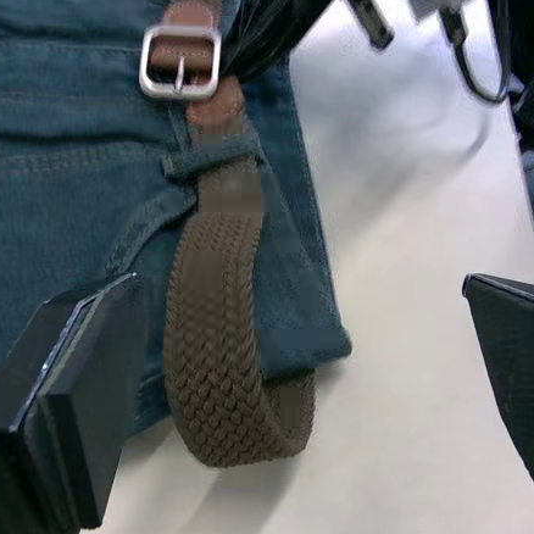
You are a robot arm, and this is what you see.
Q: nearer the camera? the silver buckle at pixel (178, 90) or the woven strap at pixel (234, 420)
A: The woven strap.
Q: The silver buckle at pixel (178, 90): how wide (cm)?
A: Around 3.9 cm.
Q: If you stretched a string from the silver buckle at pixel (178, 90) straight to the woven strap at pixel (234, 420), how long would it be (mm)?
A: Around 166 mm.
